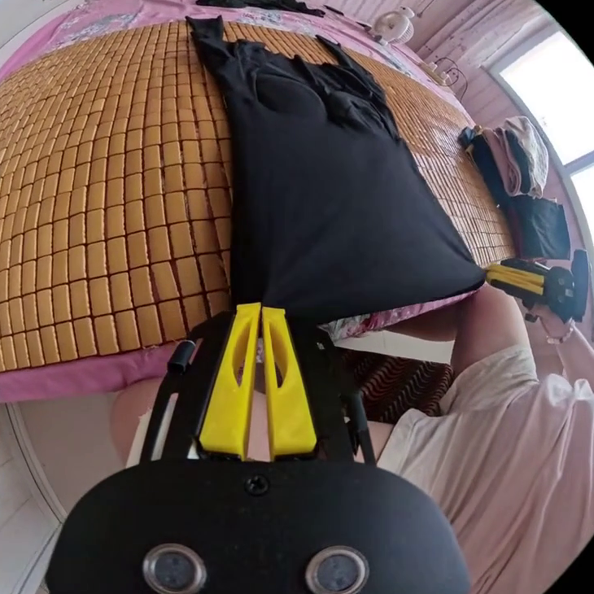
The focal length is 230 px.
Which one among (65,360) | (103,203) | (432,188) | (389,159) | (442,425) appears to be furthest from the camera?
(432,188)

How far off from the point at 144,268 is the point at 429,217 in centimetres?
48.4

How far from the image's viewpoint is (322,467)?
49mm

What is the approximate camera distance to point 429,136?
56.8cm

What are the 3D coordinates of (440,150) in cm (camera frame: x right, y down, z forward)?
(47.1, -46.1, 57.2)

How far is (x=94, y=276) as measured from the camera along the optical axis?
0.194 metres

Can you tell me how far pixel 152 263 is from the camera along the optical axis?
8.69 inches

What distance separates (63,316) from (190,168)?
24.2 centimetres

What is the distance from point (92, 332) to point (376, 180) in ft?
1.523

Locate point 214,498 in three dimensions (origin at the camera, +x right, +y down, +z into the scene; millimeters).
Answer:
(-18, 47, 39)

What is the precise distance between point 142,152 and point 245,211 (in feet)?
0.584

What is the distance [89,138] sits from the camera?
0.655 feet

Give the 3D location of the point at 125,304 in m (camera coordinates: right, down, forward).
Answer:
(-0.185, 0.007, 0.205)

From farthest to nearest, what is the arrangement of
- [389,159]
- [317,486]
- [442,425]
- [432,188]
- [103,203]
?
[432,188] > [389,159] > [442,425] > [103,203] > [317,486]

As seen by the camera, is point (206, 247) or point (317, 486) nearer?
point (317, 486)

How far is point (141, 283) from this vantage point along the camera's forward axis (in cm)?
21.3

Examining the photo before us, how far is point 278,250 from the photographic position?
263 millimetres

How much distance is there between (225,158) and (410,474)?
0.461 meters

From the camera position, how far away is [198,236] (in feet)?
0.799

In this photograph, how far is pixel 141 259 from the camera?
0.711 ft

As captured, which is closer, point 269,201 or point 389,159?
point 269,201

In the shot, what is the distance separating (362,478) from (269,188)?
0.988 ft

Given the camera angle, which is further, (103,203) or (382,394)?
(382,394)
